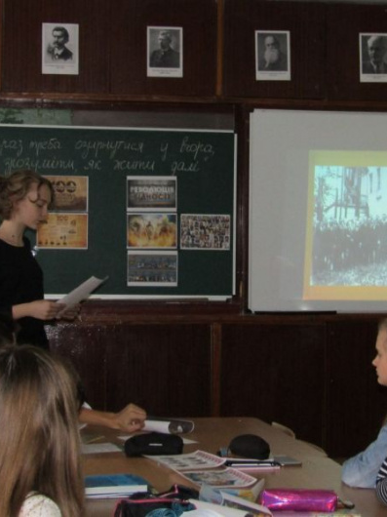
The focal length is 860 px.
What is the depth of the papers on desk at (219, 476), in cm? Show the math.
Edge pixels: (184, 477), (257, 478)
Physical size ~ 20.0 cm
Size in pixels = sqrt((257 - 184)**2 + (478 - 477)**2) = 73 px
Depth = focal length * physical size / size in pixels = 860 * 20.0 / 73 = 235.6 cm
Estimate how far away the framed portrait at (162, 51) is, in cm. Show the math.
Edge pixels: (164, 26), (164, 77)
Physical size ~ 30.9 cm
Size in pixels = 77 - 26 = 51 px
Depth = focal length * physical size / size in pixels = 860 * 30.9 / 51 = 521.1 cm
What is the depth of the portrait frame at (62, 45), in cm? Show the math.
Edge pixels: (60, 23), (60, 75)
Physical size ~ 30.6 cm
Size in pixels = 75 - 23 = 52 px
Depth = focal length * physical size / size in pixels = 860 * 30.6 / 52 = 506.1 cm
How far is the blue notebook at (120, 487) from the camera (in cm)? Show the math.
Edge pixels: (84, 486), (149, 485)
Physical size ~ 17.1 cm
Size in pixels = sqrt((149 - 84)**2 + (486 - 485)**2) = 65 px
Depth = focal length * physical size / size in pixels = 860 * 17.1 / 65 = 226.2 cm
